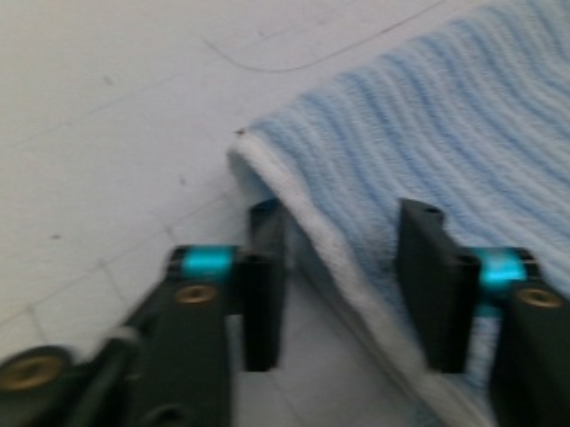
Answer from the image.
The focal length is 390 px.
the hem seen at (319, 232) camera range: 0.09 m.
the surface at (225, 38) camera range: 0.17 m.
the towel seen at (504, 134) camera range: 0.14 m.
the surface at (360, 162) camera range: 0.11 m.
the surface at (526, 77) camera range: 0.16 m.
